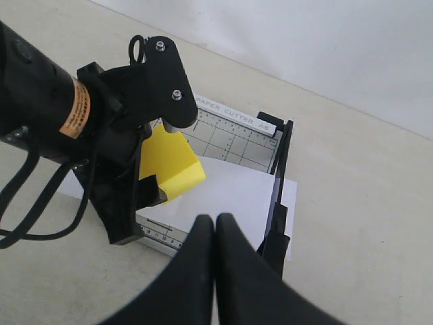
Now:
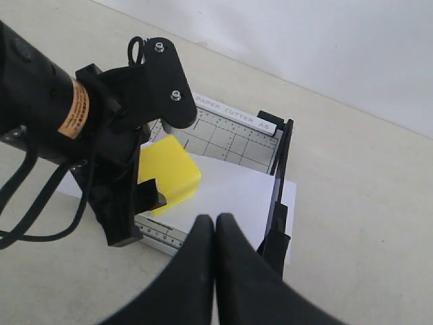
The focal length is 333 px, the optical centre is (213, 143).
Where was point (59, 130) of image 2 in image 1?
[61, 130]
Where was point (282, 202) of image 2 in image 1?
[282, 203]
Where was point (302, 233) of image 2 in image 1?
[302, 233]
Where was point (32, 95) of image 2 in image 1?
[33, 95]
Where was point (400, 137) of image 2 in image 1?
[400, 137]
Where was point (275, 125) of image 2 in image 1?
[274, 126]
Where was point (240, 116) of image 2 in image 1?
[240, 117]
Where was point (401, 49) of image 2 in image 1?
[400, 50]
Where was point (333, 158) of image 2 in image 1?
[332, 159]
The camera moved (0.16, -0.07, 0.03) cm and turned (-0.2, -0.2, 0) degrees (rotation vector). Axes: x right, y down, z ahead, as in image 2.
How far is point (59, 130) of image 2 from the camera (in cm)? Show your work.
Same point in image 1: (61, 130)
Lens distortion: small
Without the rotation = (61, 130) rotated by (0.2, 0.2, 0) degrees = (62, 129)
Shift in x = 62 - 59 = 3 px, too small to triangulate
Estimated depth ~ 21.4 cm
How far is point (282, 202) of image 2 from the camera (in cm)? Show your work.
Same point in image 1: (282, 203)
Lens distortion: small
Without the rotation = (282, 203) rotated by (0.2, 0.2, 0) degrees = (283, 202)
Shift in x = 283 - 282 = 1 px, too small to triangulate
Estimated depth ~ 48.2 cm
